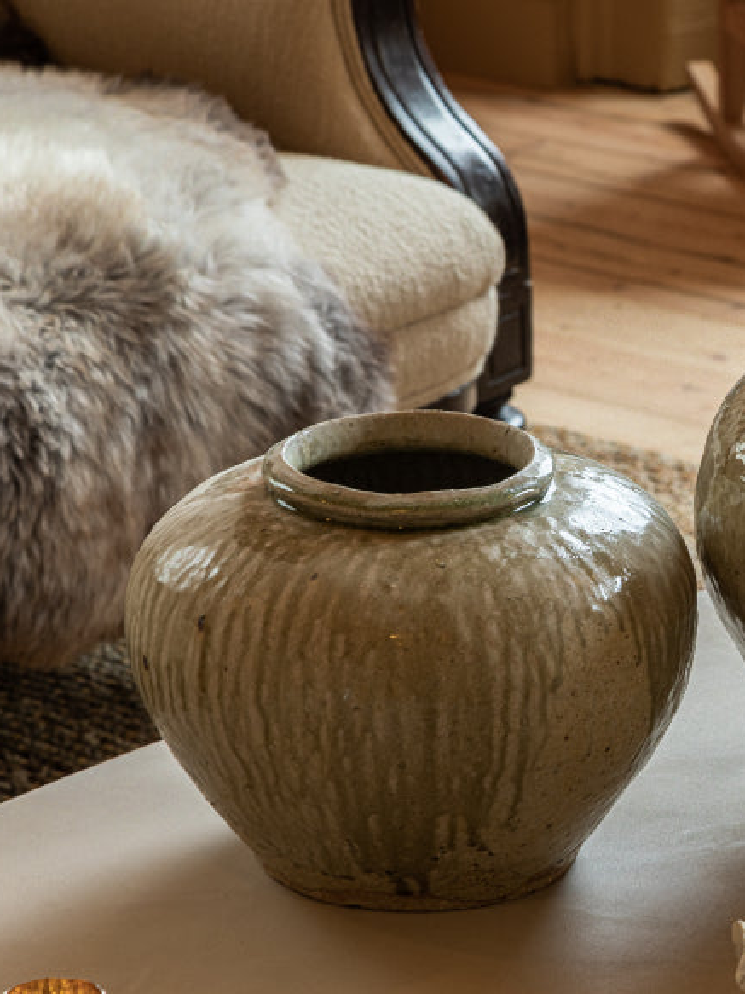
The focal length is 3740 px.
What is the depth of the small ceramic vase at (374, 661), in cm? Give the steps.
Edge pixels: (127, 643), (696, 643)
Physical span ~ 29.3 cm
Span in the image = 696 - 127 = 569 px
Depth = focal length * physical span / span in the image = 3740 * 29.3 / 569 = 192.6 cm
